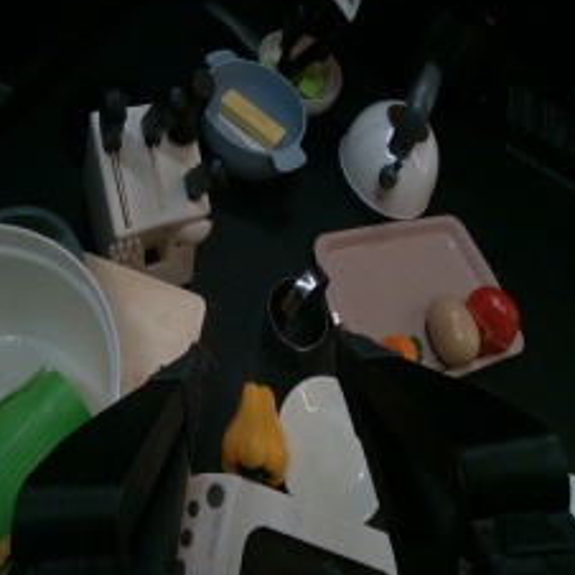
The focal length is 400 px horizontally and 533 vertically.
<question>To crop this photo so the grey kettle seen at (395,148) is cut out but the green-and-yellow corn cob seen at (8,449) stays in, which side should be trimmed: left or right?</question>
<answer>right</answer>
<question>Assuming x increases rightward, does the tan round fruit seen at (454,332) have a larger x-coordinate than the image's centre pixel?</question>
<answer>yes</answer>
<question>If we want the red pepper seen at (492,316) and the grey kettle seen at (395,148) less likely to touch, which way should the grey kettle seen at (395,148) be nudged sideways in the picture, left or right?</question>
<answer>left</answer>
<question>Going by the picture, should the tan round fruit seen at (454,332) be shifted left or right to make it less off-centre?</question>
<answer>left</answer>
